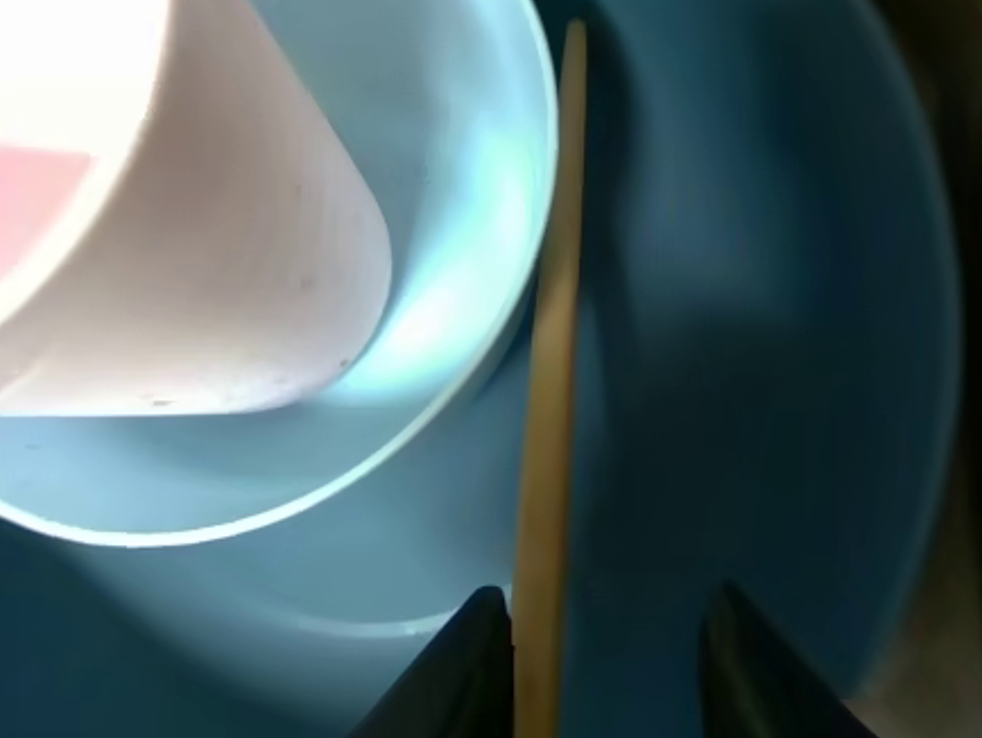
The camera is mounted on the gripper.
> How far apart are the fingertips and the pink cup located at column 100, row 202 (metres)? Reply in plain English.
Right now, the pink cup located at column 100, row 202 is 0.074 m from the gripper tips.
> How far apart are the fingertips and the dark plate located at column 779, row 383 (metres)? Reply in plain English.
Right now, the dark plate located at column 779, row 383 is 0.063 m from the gripper tips.
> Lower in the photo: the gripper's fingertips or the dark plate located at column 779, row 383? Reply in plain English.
In the photo, the gripper's fingertips appear lower than the dark plate located at column 779, row 383.
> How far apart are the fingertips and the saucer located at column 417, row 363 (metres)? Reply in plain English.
Right now, the saucer located at column 417, row 363 is 0.073 m from the gripper tips.
